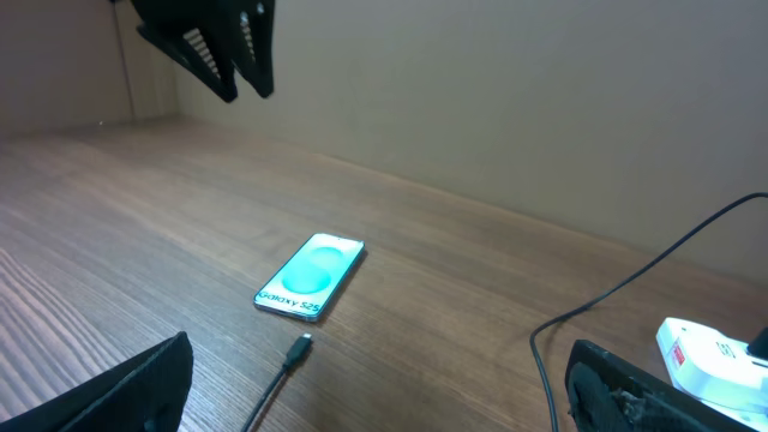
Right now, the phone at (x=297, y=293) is 30.0 centimeters from the gripper tips.
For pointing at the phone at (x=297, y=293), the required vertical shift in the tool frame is down.
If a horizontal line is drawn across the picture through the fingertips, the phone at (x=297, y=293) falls above it.
